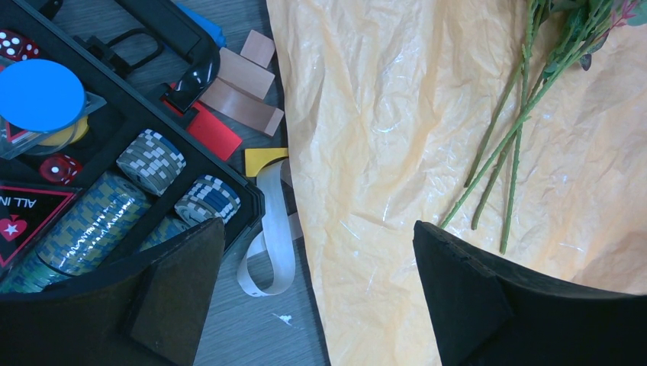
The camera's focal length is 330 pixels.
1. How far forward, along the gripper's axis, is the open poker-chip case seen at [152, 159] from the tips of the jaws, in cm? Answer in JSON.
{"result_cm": 8.0}
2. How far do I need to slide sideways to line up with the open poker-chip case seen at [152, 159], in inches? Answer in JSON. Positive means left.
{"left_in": 4.6}
